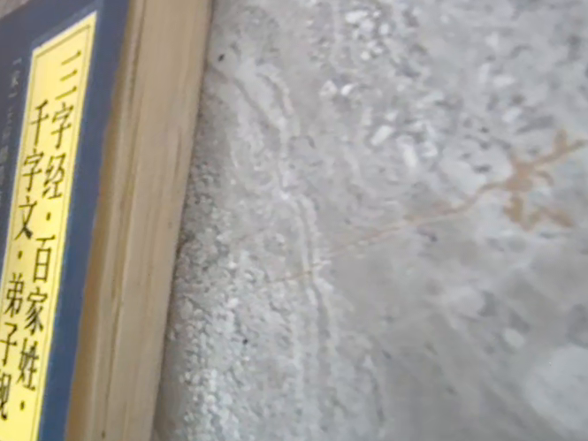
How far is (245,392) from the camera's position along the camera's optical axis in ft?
0.36

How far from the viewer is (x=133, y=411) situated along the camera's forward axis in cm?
11.0

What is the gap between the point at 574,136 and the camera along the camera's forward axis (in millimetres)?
95

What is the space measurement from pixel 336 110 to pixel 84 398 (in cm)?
6.7

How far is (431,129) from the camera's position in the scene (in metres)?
0.10

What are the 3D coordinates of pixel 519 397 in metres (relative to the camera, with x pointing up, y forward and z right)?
(-0.023, 0.090, 0.029)

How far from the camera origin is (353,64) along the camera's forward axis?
0.11 meters

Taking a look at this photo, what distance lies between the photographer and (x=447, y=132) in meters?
0.10

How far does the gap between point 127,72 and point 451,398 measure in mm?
76

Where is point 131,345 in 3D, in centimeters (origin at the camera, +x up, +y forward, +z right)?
(-2.3, 11.0, -3.2)

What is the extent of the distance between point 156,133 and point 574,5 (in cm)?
6.7

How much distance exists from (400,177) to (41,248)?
71mm

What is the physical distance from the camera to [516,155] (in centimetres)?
9.8

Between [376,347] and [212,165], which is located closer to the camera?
[376,347]

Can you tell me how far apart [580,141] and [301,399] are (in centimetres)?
5.3

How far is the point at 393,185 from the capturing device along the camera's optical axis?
0.346 ft

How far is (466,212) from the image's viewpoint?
0.10m

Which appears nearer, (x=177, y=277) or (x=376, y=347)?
(x=376, y=347)

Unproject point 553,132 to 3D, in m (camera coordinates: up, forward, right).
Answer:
(0.011, 0.096, 0.034)

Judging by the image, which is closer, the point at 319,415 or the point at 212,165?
the point at 319,415

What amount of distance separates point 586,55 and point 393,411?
5.3 centimetres
